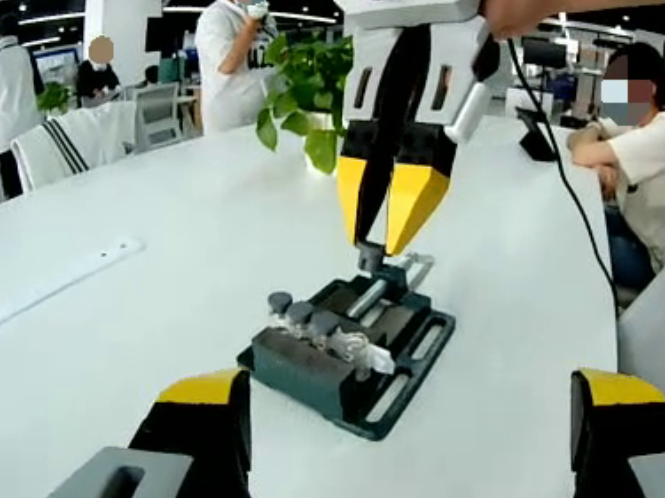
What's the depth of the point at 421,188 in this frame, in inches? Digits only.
6.9
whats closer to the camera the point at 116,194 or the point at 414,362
point at 414,362
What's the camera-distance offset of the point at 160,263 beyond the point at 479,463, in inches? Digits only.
9.9
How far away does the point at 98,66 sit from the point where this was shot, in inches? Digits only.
124.3
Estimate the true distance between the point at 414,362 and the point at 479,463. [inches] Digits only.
4.0
